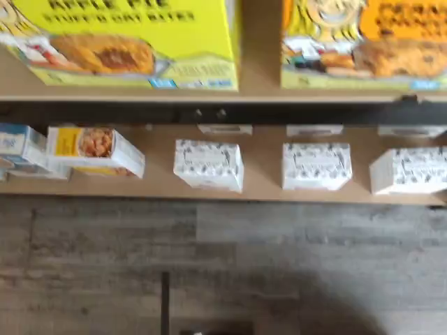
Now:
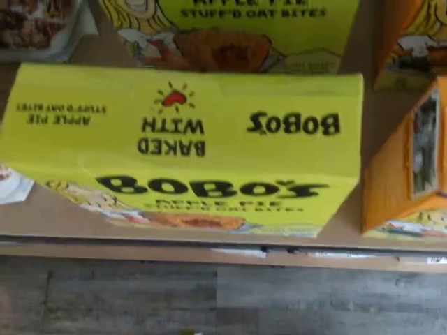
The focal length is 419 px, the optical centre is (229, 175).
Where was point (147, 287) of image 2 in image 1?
[129, 224]
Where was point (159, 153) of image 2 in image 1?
out of view
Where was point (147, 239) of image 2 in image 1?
[76, 98]
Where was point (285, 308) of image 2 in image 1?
[262, 242]
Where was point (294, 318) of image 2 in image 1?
[270, 252]
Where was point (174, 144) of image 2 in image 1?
out of view
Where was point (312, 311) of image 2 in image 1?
[288, 245]
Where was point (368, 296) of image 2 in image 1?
[343, 230]
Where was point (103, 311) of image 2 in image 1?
[86, 247]
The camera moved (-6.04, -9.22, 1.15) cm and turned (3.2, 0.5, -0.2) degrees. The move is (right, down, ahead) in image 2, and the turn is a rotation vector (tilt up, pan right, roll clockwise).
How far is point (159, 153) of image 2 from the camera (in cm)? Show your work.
In image 1: out of view, so can't triangulate
Depth ≈ 17.7 cm
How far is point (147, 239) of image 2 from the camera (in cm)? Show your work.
In image 1: (76, 98)
Lens distortion: small
Without the rotation = (76, 98) rotated by (-3.2, -0.5, 0.2) degrees = (73, 121)
Disparity in y = 121 − 239 = -118 px
Pixels from centre = 121 − 175 = -54 px
Depth = (focal length × move down − pixels from centre × move ahead) ÷ disparity = (419 × (-9.22) − (-54) × 1.15) ÷ (-118) = (-3863.18 − (-62.1)) ÷ (-118) = -3801.08 ÷ (-118) = 32.2 cm
